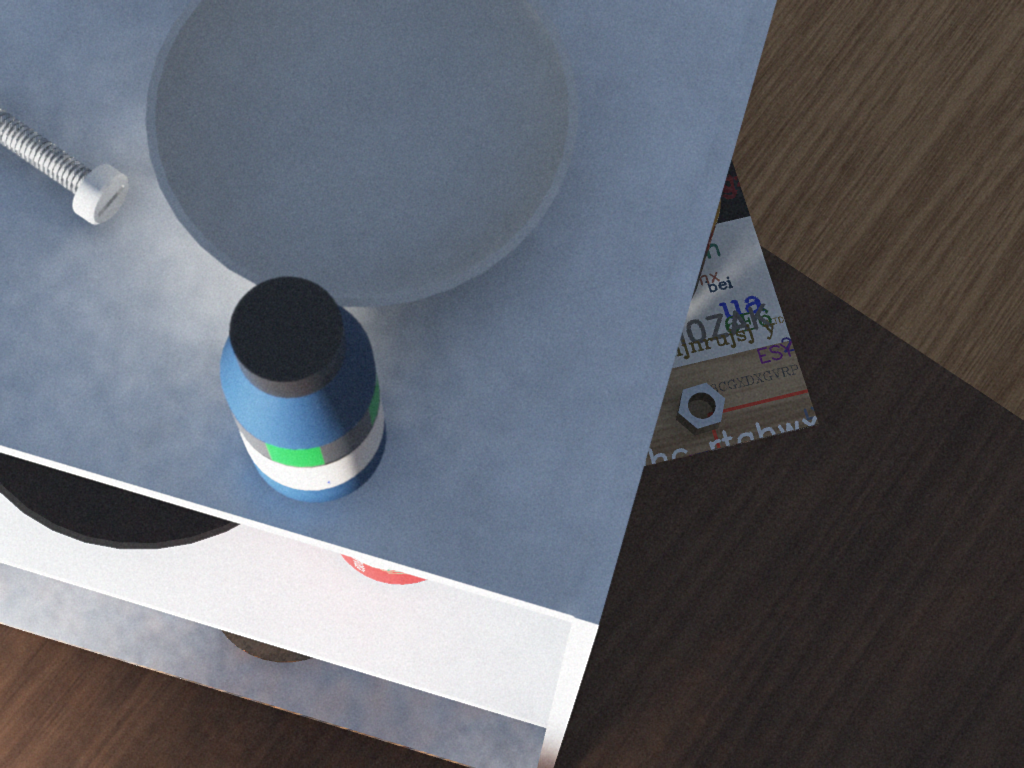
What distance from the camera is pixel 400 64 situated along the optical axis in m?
0.586

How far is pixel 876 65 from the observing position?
1.835m

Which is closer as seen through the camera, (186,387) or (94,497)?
(186,387)

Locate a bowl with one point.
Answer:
[362,137]

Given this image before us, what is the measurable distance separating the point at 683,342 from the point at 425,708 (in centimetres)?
27.1

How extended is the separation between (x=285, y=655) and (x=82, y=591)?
124 mm

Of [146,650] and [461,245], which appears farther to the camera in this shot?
[146,650]

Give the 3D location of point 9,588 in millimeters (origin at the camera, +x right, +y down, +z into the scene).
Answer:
(-288, 117, 990)

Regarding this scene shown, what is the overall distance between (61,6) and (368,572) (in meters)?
0.277

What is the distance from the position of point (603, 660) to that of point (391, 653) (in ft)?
0.869

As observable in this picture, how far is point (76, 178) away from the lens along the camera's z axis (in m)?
0.560

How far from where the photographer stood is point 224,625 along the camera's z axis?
75.5 cm

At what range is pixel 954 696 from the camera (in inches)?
38.92

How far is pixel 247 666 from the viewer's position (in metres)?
0.978

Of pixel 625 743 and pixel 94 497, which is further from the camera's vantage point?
pixel 625 743

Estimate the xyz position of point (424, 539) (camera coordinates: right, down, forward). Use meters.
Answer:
(-0.027, 0.048, 0.535)

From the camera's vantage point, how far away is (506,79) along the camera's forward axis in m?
0.573

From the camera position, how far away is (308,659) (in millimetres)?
980
